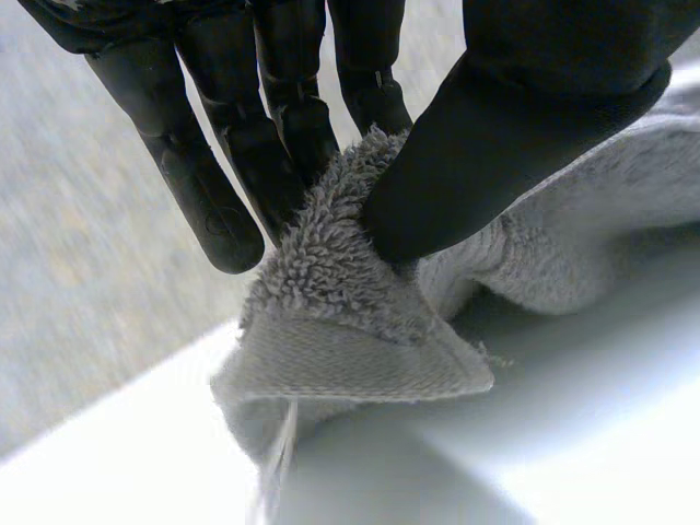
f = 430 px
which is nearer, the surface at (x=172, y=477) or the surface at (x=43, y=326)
the surface at (x=172, y=477)

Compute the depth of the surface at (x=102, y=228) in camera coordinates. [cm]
48.6 cm

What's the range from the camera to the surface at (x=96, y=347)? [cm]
49.1 cm

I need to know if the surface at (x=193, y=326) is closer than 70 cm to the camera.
yes

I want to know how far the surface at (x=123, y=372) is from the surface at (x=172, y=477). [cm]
23.4 cm

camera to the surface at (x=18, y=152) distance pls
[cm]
44.9 cm

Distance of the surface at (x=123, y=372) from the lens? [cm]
50.3 cm

